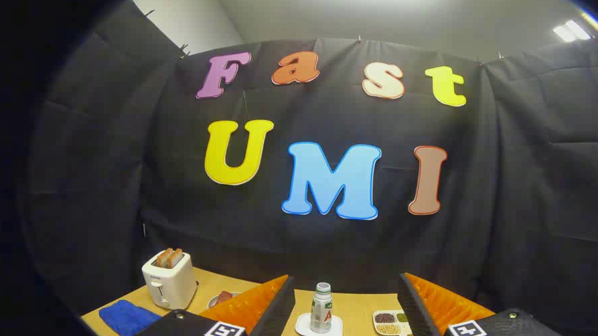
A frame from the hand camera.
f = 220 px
1. Say which is more distant from the camera: the bottle near <321, 307> or the spot at <353, 174>.
a) the spot at <353, 174>
b) the bottle near <321, 307>
a
2. depth from camera for the spot at <369, 155>
a) 140.7 in
b) 30.0 in
c) 64.9 in
d) 304.6 in
b
3. how far away is the spot at <435, 94> from the camera in this shot
a) 101.8 in
b) 67.5 in
c) 44.8 in
d) 29.7 in
d
4. what is distance of the spot at <485, 294> to the camera
a) 13.1 in
b) 5.8 in
c) 8.7 in
d) 19.6 in
d
5. Please give distance of the bottle near <321, 307> from the spot at <369, 155>.
a) 47.3 in
b) 23.4 in
b
6. How far away does the spot at <512, 252> sit from the point where this was shot?
a) 5.9 in
b) 10.3 in
c) 17.9 in
c
7. i need the depth for the spot at <485, 173>
a) 11.6 in
b) 24.7 in
b
